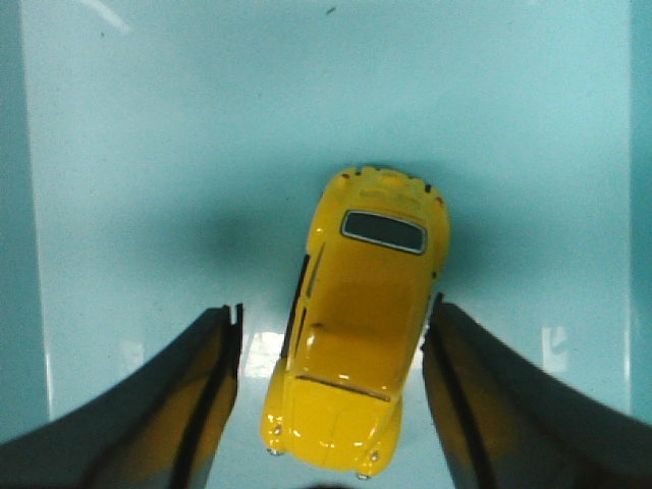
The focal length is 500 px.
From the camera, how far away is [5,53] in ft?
0.559

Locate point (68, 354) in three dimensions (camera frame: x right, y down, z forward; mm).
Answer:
(-98, 50, 191)

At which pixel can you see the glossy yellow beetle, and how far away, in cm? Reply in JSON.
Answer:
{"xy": [357, 317], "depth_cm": 14.6}

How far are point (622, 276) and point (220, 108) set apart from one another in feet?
0.522

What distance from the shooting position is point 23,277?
0.178 m

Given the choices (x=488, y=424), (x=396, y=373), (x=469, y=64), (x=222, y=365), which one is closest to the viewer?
(x=488, y=424)

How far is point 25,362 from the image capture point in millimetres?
178

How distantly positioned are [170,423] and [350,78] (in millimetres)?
136

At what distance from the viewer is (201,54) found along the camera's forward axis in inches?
7.25

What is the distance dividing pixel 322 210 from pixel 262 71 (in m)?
0.060

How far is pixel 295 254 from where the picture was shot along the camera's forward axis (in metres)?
0.186

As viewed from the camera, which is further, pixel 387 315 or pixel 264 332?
pixel 264 332

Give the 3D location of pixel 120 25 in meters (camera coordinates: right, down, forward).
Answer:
(-0.076, -0.072, 0.185)

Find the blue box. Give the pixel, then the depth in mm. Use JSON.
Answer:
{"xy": [154, 133], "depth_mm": 186}

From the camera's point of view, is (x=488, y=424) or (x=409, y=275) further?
(x=409, y=275)

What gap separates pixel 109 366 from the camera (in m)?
0.192

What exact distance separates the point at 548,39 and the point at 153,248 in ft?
0.534

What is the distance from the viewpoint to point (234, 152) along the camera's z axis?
0.609 feet

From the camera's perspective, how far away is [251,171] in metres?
0.186
